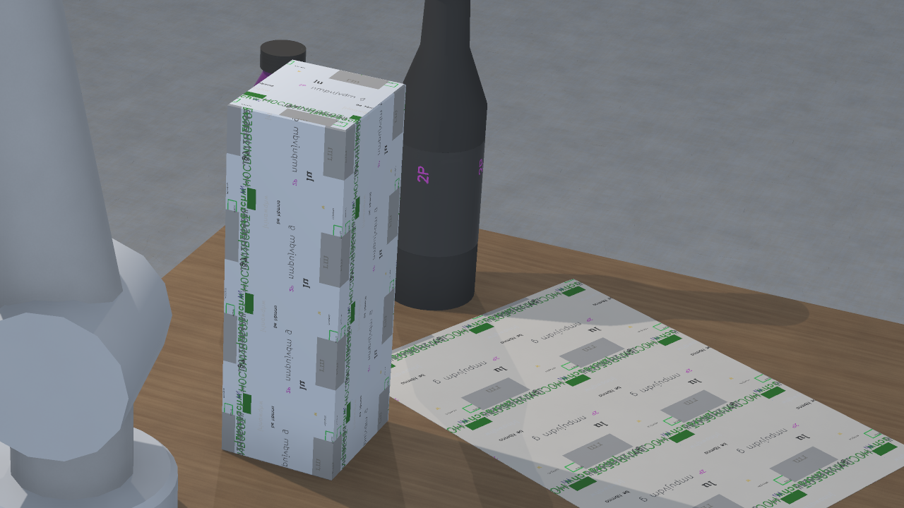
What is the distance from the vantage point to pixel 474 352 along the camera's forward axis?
151.3 cm

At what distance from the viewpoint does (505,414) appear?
1.444 metres

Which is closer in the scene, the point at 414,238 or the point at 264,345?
the point at 264,345

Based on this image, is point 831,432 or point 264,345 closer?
point 264,345

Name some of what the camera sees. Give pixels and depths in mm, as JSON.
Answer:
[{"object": "box", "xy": [310, 265], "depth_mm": 1309}]

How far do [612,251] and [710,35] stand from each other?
2.773 feet

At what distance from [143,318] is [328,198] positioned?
12.2 cm

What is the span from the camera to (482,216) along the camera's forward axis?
3.130 m

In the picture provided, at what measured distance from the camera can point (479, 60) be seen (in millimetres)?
3639

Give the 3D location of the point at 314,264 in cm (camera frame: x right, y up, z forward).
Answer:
(-7.7, -0.6, 130.8)

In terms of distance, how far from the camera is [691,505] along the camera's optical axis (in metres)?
1.361

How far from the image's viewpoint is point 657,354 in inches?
60.03

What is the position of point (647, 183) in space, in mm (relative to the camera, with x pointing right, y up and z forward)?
(272, 99, 3258)

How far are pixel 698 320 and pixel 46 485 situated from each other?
0.499m

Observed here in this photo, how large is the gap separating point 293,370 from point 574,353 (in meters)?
0.245

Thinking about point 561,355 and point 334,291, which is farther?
point 561,355

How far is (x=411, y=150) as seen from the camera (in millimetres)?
1517

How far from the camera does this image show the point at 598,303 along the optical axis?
62.43 inches
